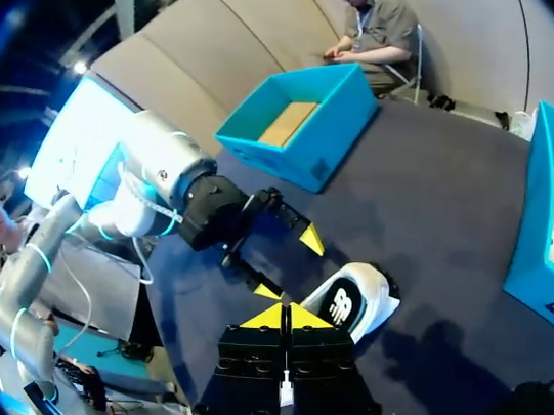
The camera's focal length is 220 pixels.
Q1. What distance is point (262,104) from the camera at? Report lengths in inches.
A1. Around 26.9 in.

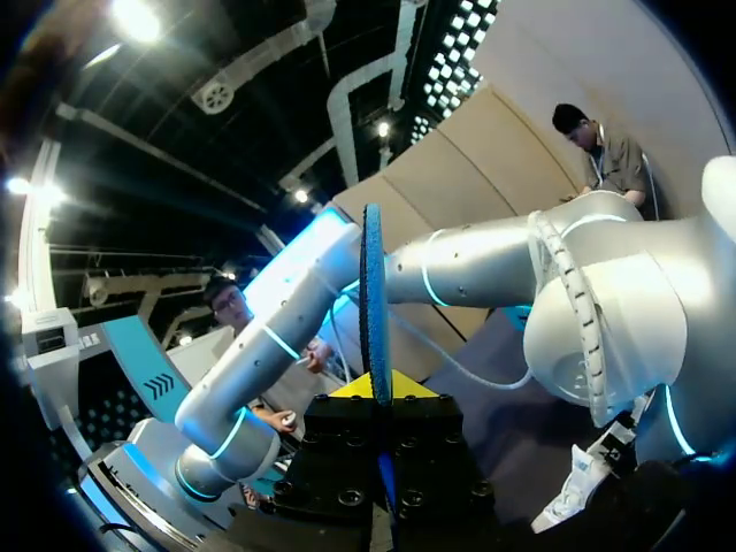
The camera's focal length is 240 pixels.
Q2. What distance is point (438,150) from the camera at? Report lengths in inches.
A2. Around 86.0 in.

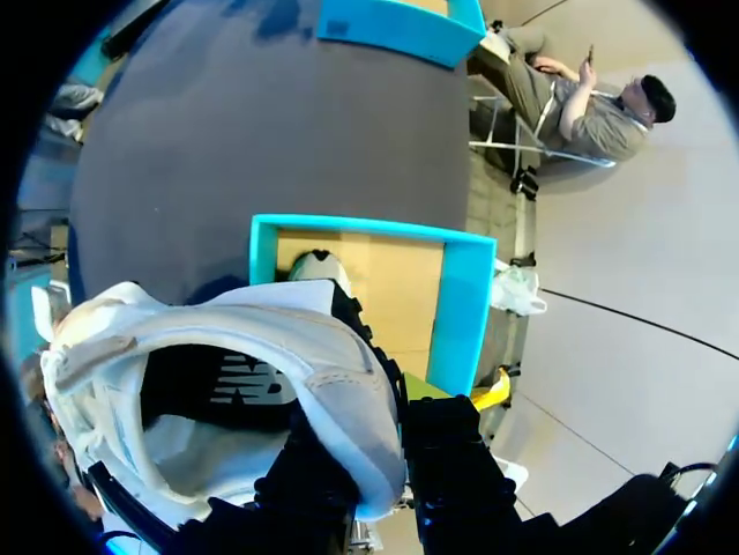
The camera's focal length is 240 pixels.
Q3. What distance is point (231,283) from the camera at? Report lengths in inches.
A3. Around 13.5 in.

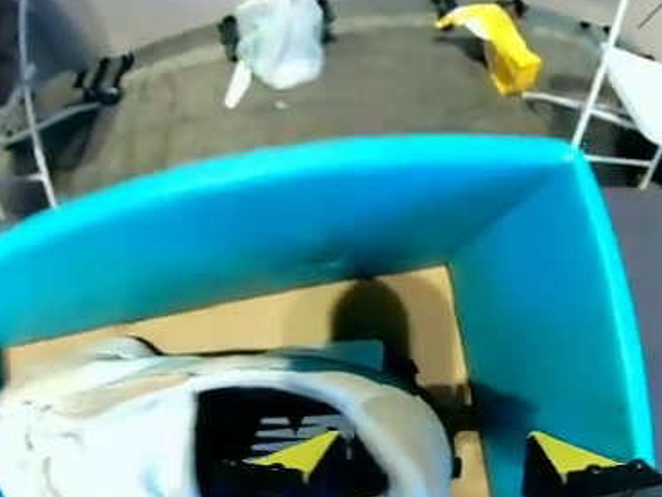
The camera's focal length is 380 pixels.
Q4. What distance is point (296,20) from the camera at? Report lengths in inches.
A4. Around 40.2 in.

